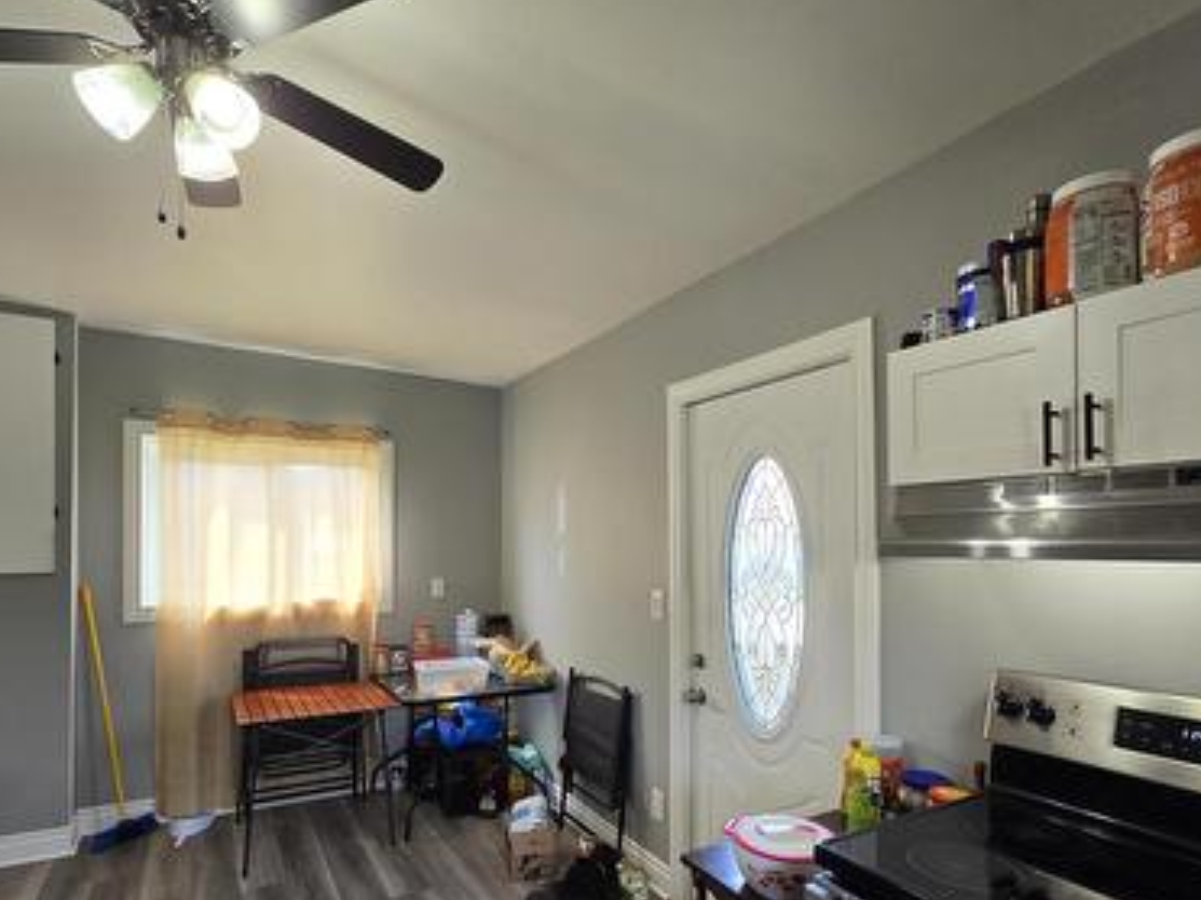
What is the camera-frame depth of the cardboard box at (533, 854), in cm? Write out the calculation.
Edges: (535, 821), (535, 880)
True size across the line of sight ≈ 24.7 cm
Apparent size = 880 - 821 = 59 px
Focal length ≈ 670 px
Depth = focal length · true size / apparent size = 670 · 24.7 / 59 = 280.5 cm
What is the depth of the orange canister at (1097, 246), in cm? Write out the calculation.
Edges: (1091, 174), (1091, 296)
True size across the line of sight ≈ 20.1 cm
Apparent size = 296 - 174 = 122 px
Depth = focal length · true size / apparent size = 670 · 20.1 / 122 = 110.4 cm
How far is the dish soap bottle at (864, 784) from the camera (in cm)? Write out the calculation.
Edges: (864, 740), (860, 829)
True size across the line of sight ≈ 21.8 cm
Apparent size = √((864 - 860)² + (829 - 740)²) = 89 px
Depth = focal length · true size / apparent size = 670 · 21.8 / 89 = 164.1 cm
